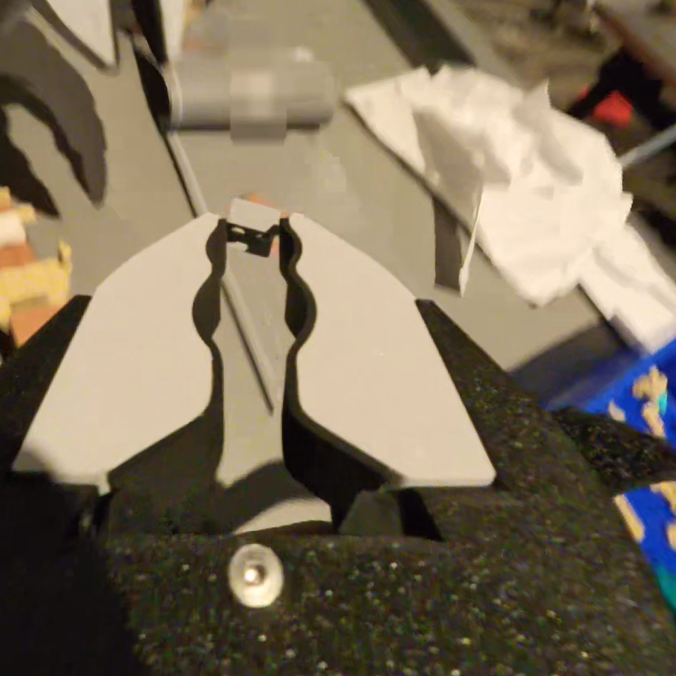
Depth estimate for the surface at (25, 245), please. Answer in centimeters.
approximately 16.7cm
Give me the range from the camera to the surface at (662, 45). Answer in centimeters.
approximately 146.8cm
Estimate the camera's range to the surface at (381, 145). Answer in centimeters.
approximately 38.0cm
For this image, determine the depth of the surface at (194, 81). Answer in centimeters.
approximately 25.4cm
